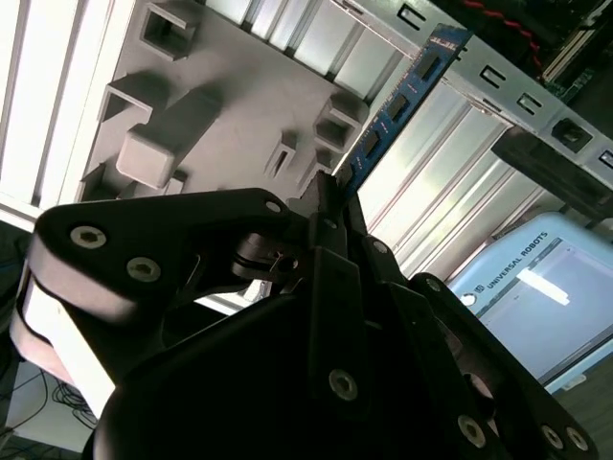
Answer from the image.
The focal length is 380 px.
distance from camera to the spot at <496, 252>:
37 cm
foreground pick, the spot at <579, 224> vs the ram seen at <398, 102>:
the ram seen at <398, 102>
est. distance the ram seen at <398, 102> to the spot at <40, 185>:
39 cm
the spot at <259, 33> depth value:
30 cm
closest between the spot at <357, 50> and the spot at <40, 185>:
the spot at <357, 50>
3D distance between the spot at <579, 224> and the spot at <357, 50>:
27 cm
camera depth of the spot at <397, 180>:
37 cm
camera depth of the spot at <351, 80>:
32 cm
